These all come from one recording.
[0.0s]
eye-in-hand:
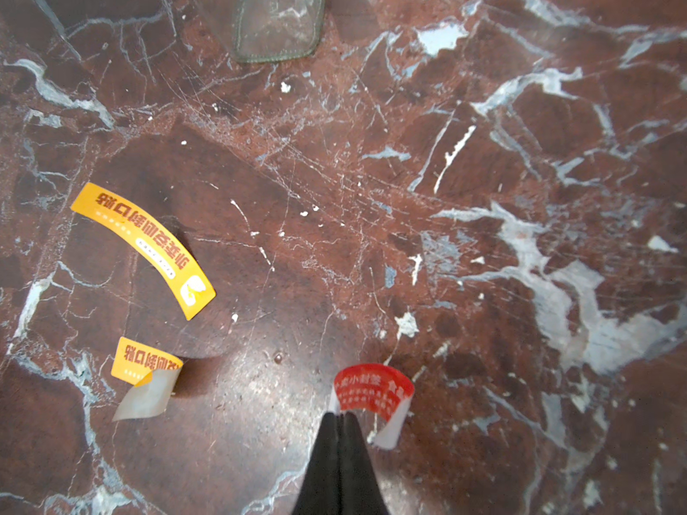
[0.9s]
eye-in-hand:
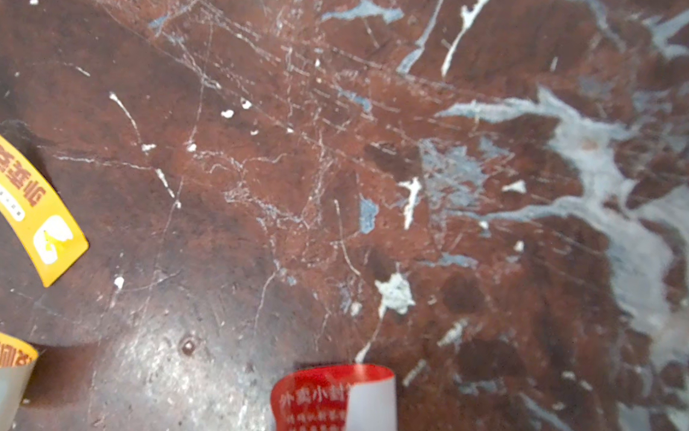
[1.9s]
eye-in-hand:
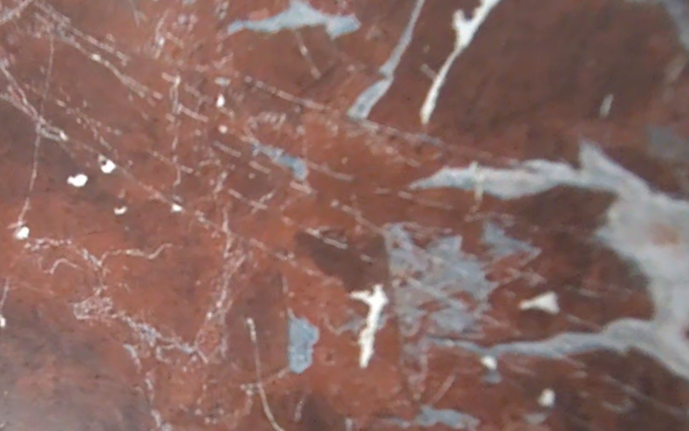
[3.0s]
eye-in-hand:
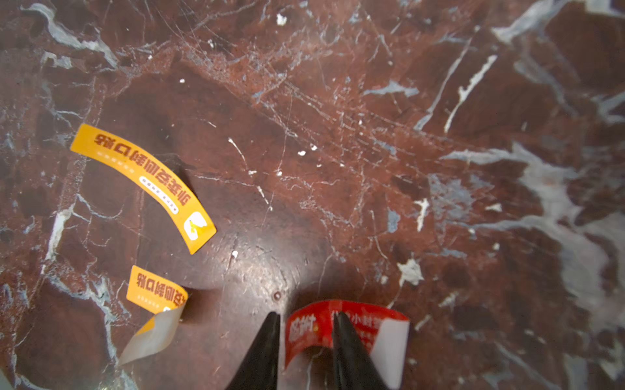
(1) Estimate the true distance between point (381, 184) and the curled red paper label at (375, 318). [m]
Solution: 0.053 meters
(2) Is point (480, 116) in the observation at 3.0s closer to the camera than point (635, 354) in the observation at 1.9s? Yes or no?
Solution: yes
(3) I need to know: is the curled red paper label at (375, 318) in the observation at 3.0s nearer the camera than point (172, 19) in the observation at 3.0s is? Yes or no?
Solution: yes
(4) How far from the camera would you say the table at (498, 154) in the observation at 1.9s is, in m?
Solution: 0.111 meters
